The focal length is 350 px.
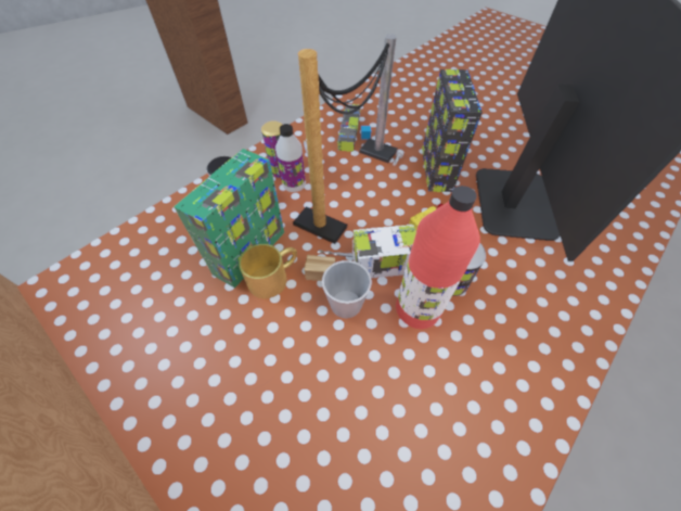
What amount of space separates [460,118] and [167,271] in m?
0.678

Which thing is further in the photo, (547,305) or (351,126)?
(351,126)

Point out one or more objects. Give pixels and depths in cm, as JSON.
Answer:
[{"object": "bottle", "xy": [291, 160], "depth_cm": 78.5}, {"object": "block", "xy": [317, 267], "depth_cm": 69.0}, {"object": "box", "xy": [450, 129], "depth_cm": 72.0}]

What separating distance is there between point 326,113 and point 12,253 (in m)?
1.513

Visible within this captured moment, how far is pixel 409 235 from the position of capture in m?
0.687

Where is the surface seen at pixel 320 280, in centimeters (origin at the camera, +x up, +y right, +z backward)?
(-5.1, -4.1, -71.5)

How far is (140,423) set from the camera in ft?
1.854

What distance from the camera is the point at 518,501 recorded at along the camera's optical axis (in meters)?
0.505

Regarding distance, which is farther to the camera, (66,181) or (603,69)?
(66,181)

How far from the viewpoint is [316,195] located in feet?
2.300

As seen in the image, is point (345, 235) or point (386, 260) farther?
point (345, 235)

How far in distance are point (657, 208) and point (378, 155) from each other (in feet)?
2.245

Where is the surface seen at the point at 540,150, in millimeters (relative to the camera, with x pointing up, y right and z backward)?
(208, 395, -685)

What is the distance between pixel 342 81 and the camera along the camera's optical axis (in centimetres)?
231.8

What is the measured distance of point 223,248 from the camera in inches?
24.32

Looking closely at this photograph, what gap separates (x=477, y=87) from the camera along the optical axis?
3.746 feet

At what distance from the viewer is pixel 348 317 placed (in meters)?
0.666

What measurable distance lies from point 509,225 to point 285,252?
0.507 metres
